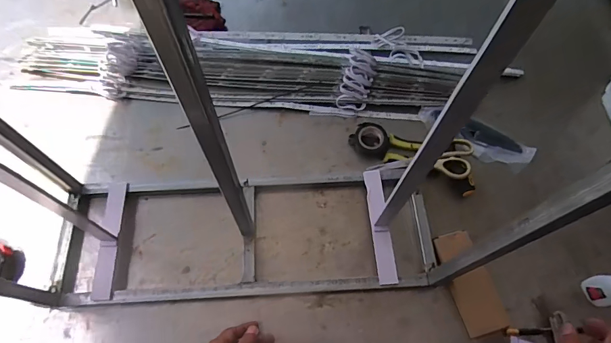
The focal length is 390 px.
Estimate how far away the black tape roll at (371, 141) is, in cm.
71.7
